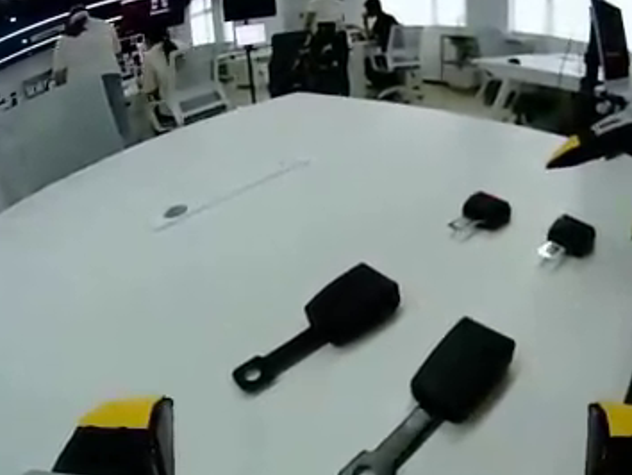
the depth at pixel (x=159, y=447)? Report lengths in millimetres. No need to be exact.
80 mm.
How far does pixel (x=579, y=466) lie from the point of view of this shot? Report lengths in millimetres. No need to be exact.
165 mm or so.
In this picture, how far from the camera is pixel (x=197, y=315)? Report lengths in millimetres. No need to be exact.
356 mm, roughly.
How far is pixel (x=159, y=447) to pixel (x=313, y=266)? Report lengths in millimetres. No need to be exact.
322 mm
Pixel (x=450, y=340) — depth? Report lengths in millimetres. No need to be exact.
Close to 254 mm.
